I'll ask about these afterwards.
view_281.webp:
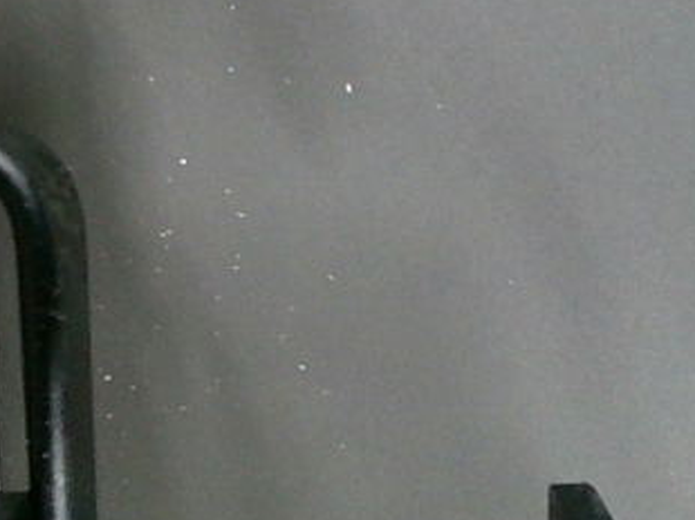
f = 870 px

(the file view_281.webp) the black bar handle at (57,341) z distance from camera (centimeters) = 13.2
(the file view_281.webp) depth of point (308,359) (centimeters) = 30.2
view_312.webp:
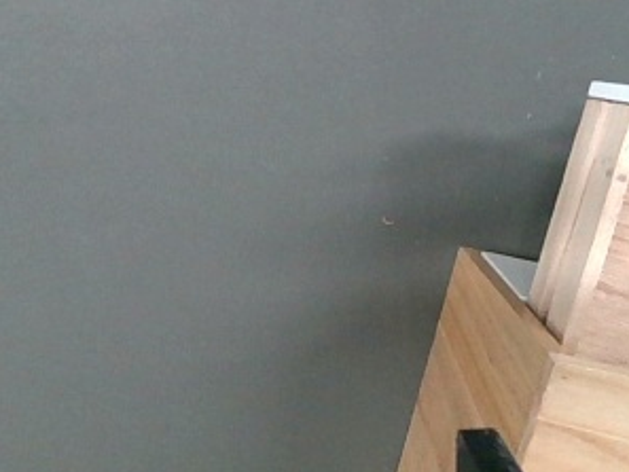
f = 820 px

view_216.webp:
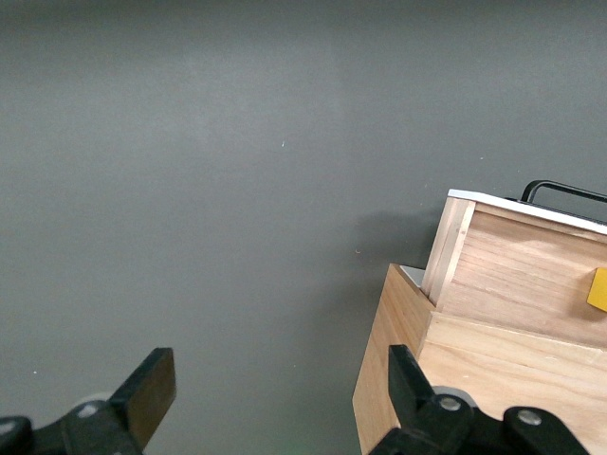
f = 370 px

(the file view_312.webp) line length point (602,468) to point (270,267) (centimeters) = 27.3
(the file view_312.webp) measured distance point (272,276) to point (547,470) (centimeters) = 25.6
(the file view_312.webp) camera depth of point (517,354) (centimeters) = 45.1
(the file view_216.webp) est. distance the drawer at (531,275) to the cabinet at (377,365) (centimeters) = 24.2
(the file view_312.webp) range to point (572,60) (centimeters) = 57.6
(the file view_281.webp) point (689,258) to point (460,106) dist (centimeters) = 9.0
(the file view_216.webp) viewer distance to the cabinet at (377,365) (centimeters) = 53.9
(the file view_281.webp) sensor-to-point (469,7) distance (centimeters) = 26.8
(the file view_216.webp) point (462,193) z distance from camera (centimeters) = 42.4
